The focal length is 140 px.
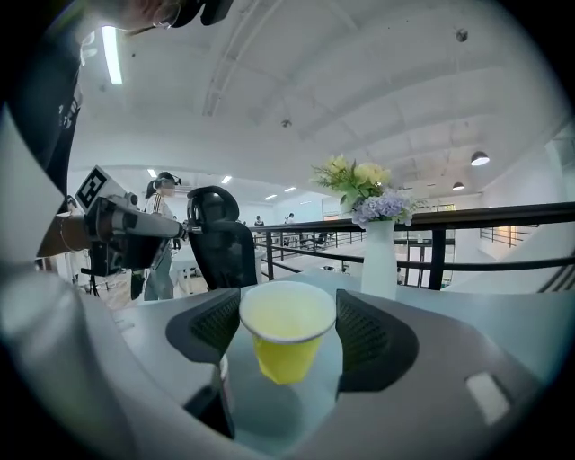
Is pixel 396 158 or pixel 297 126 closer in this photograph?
pixel 297 126

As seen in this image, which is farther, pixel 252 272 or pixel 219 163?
pixel 219 163

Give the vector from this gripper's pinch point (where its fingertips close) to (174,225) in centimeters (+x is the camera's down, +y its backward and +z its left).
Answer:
(-5.5, -5.7, 15.9)

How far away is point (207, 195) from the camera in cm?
50.9

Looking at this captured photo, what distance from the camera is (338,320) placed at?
0.249ft

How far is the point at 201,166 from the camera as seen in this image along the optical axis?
2.31 metres

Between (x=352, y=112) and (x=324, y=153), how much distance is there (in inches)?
66.36

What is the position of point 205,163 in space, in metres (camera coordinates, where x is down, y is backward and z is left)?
(-1.270, -2.338, 1.674)

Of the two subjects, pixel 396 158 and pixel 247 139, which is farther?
pixel 396 158

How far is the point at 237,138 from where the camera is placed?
2620 mm

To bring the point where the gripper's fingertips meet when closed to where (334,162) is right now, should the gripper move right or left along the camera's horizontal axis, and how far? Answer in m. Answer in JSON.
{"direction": "right", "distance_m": 0.113}

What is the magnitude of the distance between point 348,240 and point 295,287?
586.1 centimetres

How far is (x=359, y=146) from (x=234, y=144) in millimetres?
3663

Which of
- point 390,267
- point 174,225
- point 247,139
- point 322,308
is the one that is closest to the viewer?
point 322,308

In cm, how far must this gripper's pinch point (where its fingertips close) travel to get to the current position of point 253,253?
41.1

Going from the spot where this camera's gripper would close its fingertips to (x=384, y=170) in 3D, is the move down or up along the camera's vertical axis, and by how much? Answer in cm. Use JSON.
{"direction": "up", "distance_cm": 18.8}

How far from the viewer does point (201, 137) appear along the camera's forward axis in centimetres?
219.0

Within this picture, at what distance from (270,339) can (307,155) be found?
436.4 centimetres

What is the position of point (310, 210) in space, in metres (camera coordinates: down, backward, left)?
(-0.643, -5.544, -0.898)

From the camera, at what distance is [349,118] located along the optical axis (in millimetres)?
2707

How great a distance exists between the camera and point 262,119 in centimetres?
266.5

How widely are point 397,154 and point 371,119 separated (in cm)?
173.4

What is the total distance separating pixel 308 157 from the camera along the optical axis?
12.538 ft

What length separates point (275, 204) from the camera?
5117 millimetres

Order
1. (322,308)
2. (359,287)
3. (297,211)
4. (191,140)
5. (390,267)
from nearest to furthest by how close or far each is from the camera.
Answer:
(322,308), (390,267), (359,287), (191,140), (297,211)

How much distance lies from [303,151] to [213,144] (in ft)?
7.98

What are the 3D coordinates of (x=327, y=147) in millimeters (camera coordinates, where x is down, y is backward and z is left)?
(-2539, -3956, -1255)
